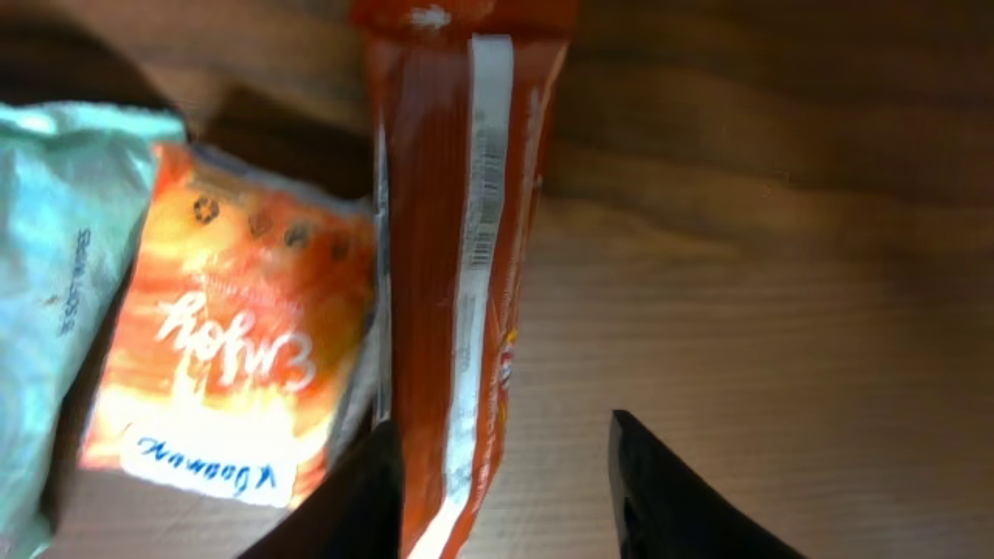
[request] A curtain drawn sideways across the camera's view hides the orange sachet located at 243,320 sooner than the teal packet located at 78,157. Was it drawn from the left or right?
[reply] Right
[request] If the orange sachet located at 243,320 were spun around to face directly away from the teal packet located at 78,157, which side of the picture would it be facing, right or left?
[reply] Right
[request] If this photo were flipped upside down, would the orange sachet located at 243,320 appear above the teal packet located at 78,157?
[reply] Yes
